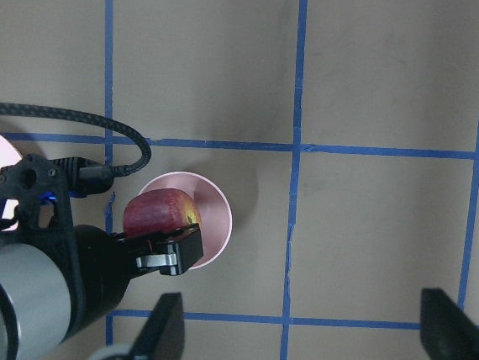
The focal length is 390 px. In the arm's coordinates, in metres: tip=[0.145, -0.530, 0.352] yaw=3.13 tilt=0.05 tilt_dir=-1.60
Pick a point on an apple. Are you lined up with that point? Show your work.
Apple: pixel (160, 209)
Where the gripper would land: (282, 187)
Error right in the image: about -0.114 m
Error up in the image: about 0.004 m
Image right, in the arm's axes = (cos(yaw), sin(yaw)) = (cos(3.13), sin(3.13)) = (-1.000, 0.012)
Image up, in the arm's axes = (-sin(yaw), cos(yaw)) = (-0.012, -1.000)
Move = error right * image right + error up * image up = -0.114 * (-1.000, 0.012) + 0.004 * (-0.012, -1.000) = (0.114, -0.005) m
Target = tip + move = (0.145, -0.530) + (0.114, -0.005) = (0.259, -0.535) m
Distance to move = sqrt(0.114^2 + (-0.005)^2) = 0.114 m
Lined up (within 0.02 m)? 0.114 >= 0.02, so no
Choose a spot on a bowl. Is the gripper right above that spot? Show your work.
Bowl: pixel (214, 218)
Where the gripper would land: (282, 187)
Error right in the image: about -0.090 m
Error up in the image: about -0.037 m
Image right, in the arm's axes = (cos(yaw), sin(yaw)) = (cos(3.13), sin(3.13)) = (-1.000, 0.012)
Image up, in the arm's axes = (-sin(yaw), cos(yaw)) = (-0.012, -1.000)
Move = error right * image right + error up * image up = -0.090 * (-1.000, 0.012) + (-0.037) * (-0.012, -1.000) = (0.090, 0.036) m
Target = tip + move = (0.145, -0.530) + (0.090, 0.036) = (0.235, -0.494) m
Distance to move = sqrt(0.090^2 + 0.036^2) = 0.097 m
Lined up (within 0.02 m)? 0.097 >= 0.02, so no
